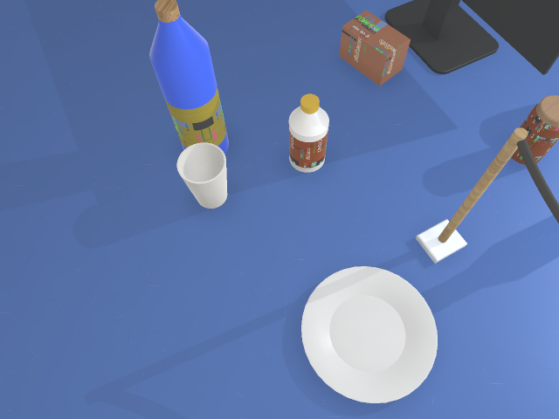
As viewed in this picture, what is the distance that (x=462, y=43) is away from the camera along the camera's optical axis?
3.132ft

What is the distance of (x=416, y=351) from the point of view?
2.155 ft

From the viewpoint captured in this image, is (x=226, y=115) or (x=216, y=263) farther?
(x=226, y=115)

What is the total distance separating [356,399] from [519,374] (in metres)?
0.247

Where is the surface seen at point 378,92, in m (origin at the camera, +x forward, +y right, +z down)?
(0.909, 0.205, -0.242)

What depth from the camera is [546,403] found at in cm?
62.9

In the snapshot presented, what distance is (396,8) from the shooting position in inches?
39.84

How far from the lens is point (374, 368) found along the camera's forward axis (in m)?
0.653

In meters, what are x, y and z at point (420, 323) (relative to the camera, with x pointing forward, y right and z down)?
(0.674, 0.216, 0.174)

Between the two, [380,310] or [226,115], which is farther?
[226,115]

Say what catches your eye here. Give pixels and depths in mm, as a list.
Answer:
- plate (369, 334): 676 mm
- bottle (307, 134): 724 mm
- box (373, 47): 858 mm
- cup (203, 169): 779 mm

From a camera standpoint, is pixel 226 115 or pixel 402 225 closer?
pixel 402 225

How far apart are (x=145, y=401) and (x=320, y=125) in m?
0.501

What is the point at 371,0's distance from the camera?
41.01 inches

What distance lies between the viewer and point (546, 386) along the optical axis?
64.0 cm

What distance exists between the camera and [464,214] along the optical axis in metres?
0.641

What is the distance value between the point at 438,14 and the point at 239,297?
0.708 meters

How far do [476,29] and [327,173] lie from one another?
0.503 meters
